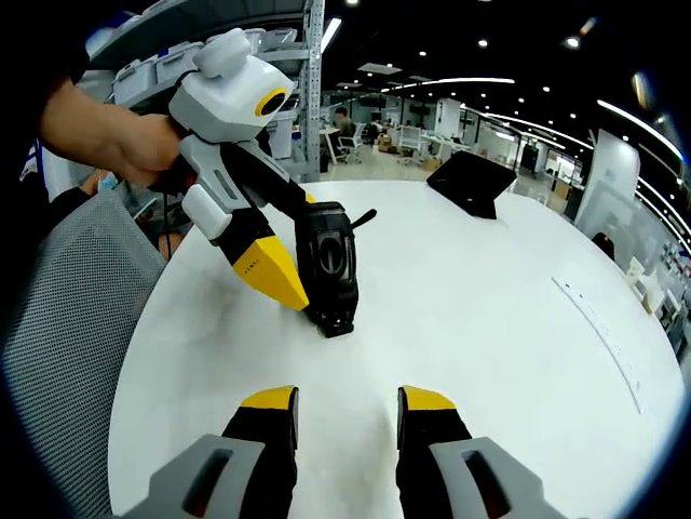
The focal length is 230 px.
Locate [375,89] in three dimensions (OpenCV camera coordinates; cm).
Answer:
(66.7, -475.1, 439.5)

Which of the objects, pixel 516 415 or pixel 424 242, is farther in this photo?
pixel 424 242

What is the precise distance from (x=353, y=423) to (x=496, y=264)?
11.12 inches

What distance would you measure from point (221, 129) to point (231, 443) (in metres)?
0.155

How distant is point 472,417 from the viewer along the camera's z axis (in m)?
0.127

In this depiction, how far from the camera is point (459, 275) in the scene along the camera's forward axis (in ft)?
0.844

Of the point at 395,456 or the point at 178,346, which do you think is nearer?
the point at 395,456

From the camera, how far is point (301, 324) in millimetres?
195

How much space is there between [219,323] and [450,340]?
0.214 metres

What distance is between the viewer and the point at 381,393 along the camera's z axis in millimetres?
148

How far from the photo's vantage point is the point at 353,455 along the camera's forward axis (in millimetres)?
111

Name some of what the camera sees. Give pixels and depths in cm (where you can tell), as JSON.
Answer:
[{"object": "grey mesh chair", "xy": [65, 314]}, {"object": "tape measure", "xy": [329, 261], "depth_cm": 17.4}]

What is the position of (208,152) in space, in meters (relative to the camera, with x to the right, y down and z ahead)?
(-0.085, -0.074, 0.106)

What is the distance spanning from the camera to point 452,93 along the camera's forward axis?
12.783 feet

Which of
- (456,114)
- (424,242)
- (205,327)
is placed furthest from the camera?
(456,114)

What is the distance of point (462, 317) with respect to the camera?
205 millimetres

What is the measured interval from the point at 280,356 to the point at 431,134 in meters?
5.675

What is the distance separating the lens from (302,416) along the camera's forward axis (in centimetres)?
13.1
